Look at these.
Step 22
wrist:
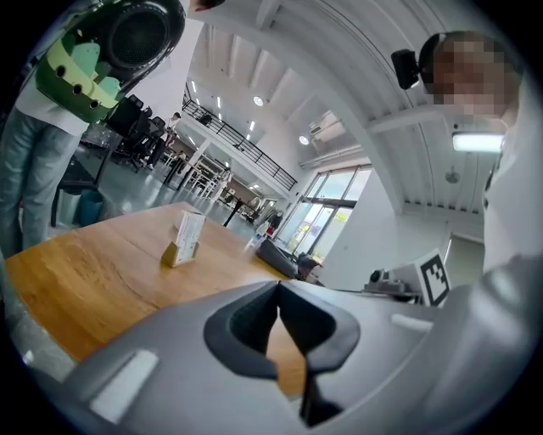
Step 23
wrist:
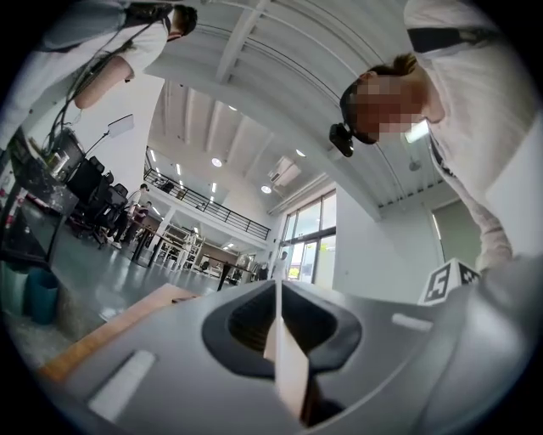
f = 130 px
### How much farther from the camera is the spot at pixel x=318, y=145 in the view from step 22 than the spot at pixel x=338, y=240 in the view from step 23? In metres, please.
1.93 metres

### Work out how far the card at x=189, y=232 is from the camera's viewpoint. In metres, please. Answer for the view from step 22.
approximately 0.31 metres

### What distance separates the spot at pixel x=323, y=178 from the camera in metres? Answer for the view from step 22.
approximately 5.59 metres

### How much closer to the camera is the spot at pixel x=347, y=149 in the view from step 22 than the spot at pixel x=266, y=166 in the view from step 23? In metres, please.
1.29 metres

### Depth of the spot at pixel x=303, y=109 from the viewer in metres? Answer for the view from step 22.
approximately 3.88 metres

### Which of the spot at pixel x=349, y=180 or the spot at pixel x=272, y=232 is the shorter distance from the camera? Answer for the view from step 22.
the spot at pixel x=349, y=180

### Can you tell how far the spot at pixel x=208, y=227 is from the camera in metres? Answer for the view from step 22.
approximately 0.72 metres

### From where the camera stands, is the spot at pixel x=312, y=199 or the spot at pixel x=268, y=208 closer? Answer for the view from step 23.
the spot at pixel x=312, y=199

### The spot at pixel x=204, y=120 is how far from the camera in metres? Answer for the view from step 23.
approximately 3.74 metres

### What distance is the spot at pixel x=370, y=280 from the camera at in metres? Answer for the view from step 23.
approximately 2.06 metres

